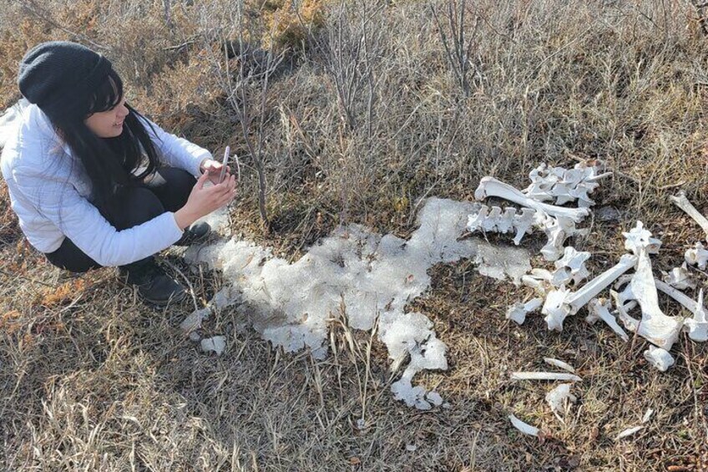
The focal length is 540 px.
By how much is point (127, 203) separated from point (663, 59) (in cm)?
286

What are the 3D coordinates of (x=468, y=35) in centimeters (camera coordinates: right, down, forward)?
(70, -123, 334)

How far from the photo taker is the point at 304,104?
10.7 feet

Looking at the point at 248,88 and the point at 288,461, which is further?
the point at 248,88

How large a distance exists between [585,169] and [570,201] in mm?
162

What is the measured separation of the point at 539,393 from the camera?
1.95 meters

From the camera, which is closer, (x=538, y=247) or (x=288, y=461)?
(x=288, y=461)

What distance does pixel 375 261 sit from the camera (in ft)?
8.04

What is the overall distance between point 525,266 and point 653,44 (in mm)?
1722

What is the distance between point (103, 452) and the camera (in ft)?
6.53

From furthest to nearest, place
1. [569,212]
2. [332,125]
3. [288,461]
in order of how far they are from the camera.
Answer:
[332,125], [569,212], [288,461]

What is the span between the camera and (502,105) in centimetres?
287

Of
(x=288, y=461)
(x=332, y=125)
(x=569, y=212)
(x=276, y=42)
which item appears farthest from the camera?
(x=276, y=42)

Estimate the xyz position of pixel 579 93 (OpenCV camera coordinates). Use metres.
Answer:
(1.22, -0.77, 2.94)

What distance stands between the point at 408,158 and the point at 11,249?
212 cm

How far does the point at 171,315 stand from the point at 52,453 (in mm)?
679

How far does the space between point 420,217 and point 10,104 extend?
120 inches

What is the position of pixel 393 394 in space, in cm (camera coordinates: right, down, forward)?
(15, 60, 204)

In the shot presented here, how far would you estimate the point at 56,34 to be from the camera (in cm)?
409

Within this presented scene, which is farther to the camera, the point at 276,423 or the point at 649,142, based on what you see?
the point at 649,142

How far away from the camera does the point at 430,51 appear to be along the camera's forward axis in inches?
130

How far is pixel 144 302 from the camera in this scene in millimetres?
2451

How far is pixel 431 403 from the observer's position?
200cm
